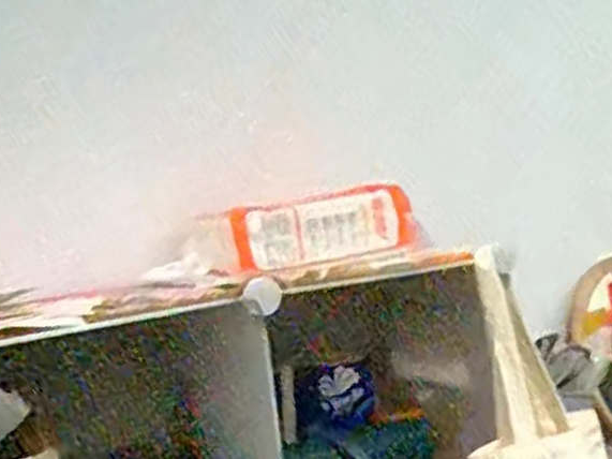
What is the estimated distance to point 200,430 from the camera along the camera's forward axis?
0.860 meters

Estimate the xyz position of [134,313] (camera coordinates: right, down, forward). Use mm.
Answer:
(-147, 72, 717)

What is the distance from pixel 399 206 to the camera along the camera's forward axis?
1.021m

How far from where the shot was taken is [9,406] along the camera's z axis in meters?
0.724

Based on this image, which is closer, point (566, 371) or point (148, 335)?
point (148, 335)

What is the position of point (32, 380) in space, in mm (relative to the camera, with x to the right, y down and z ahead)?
(-233, 128, 717)

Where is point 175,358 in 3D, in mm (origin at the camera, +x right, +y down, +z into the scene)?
(-123, 121, 786)

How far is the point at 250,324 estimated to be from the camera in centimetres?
79.6

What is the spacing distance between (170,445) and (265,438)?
0.332ft

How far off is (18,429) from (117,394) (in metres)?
0.090

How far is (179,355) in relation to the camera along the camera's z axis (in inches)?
30.90

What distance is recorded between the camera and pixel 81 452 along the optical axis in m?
0.803

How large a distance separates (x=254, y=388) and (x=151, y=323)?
166 mm

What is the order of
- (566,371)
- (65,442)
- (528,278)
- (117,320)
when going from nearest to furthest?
1. (117,320)
2. (65,442)
3. (566,371)
4. (528,278)

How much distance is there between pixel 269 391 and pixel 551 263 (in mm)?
1136

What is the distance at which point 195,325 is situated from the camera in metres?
0.765

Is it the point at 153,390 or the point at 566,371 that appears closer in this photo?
the point at 153,390

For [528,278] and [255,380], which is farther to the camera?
[528,278]

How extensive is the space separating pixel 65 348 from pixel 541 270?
4.395ft

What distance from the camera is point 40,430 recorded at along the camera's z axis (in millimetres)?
761

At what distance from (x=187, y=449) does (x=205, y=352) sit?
131 millimetres

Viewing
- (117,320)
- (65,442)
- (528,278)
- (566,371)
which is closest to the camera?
(117,320)

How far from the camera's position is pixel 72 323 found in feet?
2.274
